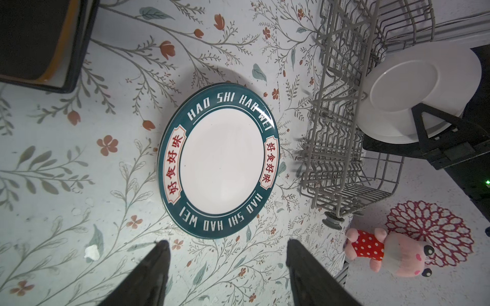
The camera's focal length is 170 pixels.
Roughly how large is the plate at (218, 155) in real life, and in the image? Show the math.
Real size ≈ 16.9 cm
Edge pixels: (203, 237), (232, 83)
Size in pixels = √((232 − 203)² + (237 − 83)²) = 157 px
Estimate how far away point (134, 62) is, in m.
0.155
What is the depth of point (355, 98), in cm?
37.5
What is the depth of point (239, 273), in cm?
28.2
